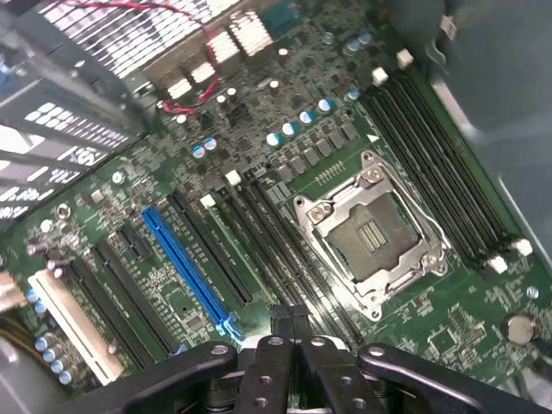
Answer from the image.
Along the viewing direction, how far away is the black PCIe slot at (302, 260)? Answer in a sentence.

The black PCIe slot at (302, 260) sits about 23.1 centimetres away.

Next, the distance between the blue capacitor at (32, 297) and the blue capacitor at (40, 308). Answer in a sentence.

I get 0.9 centimetres.

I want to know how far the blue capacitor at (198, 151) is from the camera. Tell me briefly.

Estimated at 22.2 centimetres.

